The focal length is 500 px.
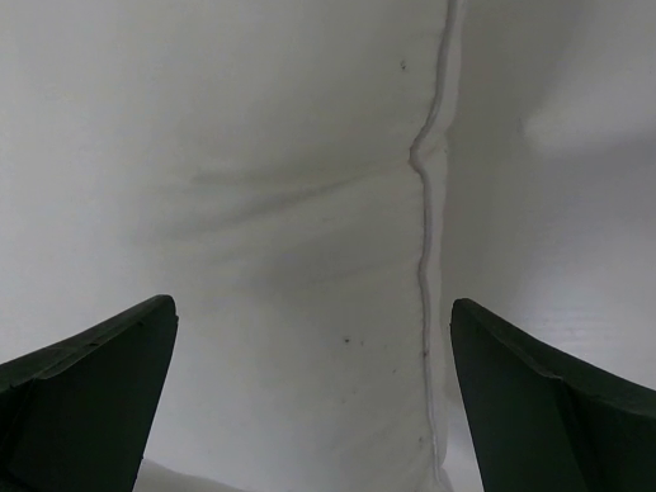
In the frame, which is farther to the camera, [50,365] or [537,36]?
[537,36]

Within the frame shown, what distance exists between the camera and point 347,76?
0.721ft

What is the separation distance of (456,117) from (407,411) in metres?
0.16

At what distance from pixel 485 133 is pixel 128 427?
215 mm

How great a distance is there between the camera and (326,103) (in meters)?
0.22

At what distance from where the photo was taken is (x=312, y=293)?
9.70 inches

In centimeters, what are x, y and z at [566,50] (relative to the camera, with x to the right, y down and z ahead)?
(11.0, -9.1, 22.7)

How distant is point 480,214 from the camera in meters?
0.27

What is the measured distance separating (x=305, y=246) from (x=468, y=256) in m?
0.10

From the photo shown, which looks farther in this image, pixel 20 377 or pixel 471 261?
pixel 471 261

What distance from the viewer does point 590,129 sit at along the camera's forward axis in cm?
23.0

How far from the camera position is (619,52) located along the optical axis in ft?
0.71

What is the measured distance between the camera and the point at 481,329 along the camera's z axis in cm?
11.9

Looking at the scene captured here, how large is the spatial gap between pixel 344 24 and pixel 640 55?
12.9cm

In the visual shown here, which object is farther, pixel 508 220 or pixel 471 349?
pixel 508 220

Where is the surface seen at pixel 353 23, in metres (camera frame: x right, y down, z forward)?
(0.011, -0.096, 0.213)

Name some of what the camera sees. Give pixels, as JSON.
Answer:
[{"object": "pillow", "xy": [231, 132]}]

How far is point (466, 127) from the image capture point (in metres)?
0.26
